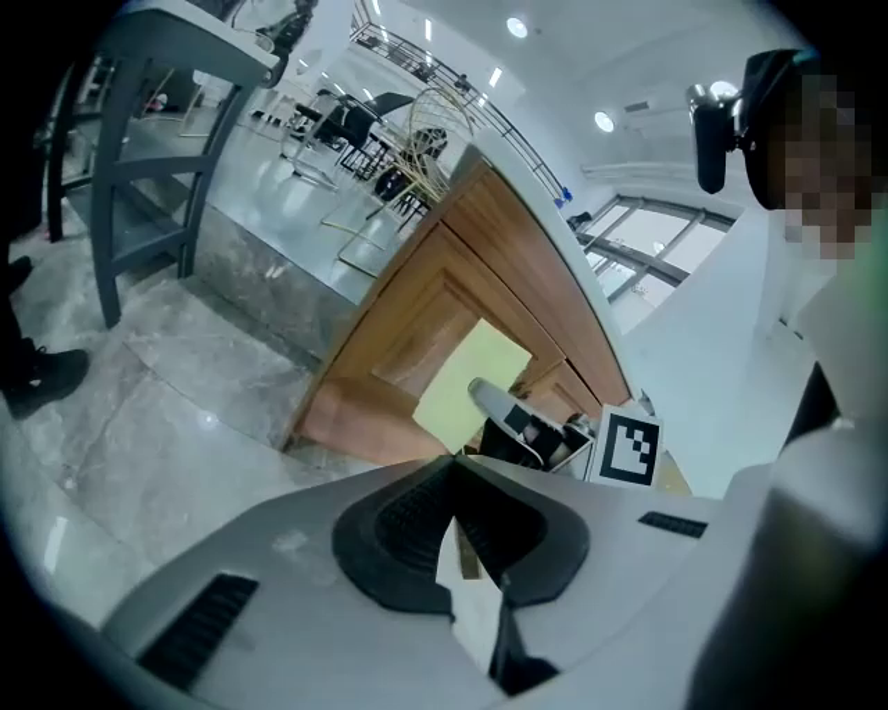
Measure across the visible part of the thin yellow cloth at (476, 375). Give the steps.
Actual span ~ 13.5 cm
Endpoints: (433, 433), (505, 337)
Span in pixels = sqrt((505 - 433)**2 + (433 - 337)**2) = 120 px
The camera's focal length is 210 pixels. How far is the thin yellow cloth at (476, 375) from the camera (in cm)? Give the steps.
Distance from the camera = focal length * actual span / span in pixels = 210 * 13.5 / 120 = 23.6 cm
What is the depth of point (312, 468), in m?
0.498
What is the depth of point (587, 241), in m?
3.985
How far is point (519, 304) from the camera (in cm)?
25.1
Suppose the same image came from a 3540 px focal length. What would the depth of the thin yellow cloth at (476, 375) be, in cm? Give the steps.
Distance from the camera = focal length * actual span / span in pixels = 3540 * 13.5 / 120 = 398.2 cm
